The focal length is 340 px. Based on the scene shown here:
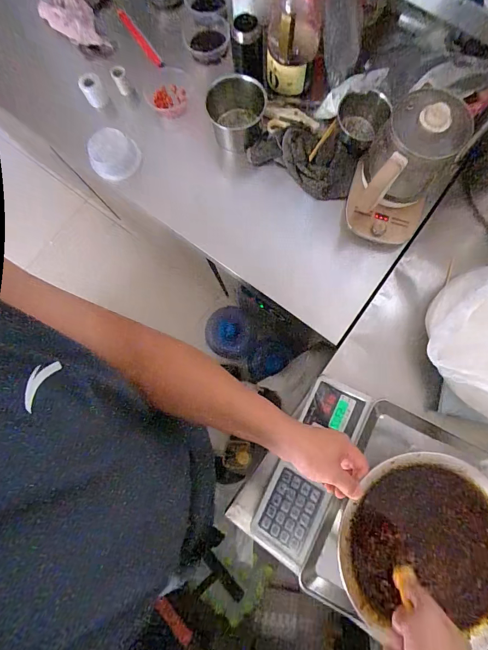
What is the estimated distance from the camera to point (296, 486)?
642 mm

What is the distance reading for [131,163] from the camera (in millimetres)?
811

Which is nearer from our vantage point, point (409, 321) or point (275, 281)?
point (409, 321)

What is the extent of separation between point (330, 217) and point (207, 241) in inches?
15.92

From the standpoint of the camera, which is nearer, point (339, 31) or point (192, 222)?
point (339, 31)

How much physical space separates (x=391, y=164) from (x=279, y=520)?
0.668 metres

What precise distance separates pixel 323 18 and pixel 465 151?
0.426 metres

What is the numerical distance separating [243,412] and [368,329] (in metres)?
0.411

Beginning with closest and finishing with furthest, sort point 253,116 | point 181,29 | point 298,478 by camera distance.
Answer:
point 298,478 → point 253,116 → point 181,29

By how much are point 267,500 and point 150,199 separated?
0.868 metres

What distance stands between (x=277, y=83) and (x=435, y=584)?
99.3cm

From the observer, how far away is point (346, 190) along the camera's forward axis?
77.4cm

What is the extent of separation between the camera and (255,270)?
104.2 centimetres

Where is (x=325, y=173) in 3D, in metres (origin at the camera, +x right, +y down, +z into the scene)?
(0.190, -0.354, 0.773)

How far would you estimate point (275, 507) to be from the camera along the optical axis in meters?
0.648

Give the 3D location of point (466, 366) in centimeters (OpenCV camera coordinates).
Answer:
(33.3, 6.0, 50.5)

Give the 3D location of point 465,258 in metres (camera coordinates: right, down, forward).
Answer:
(0.559, -0.168, 0.835)

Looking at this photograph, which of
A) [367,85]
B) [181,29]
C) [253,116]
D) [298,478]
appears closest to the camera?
[298,478]

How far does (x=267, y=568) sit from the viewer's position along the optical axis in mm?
1365

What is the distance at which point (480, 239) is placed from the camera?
807 millimetres

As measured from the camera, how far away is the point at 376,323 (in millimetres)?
745

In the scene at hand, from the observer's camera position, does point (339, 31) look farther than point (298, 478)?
Yes

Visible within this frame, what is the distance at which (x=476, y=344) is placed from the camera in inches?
19.75
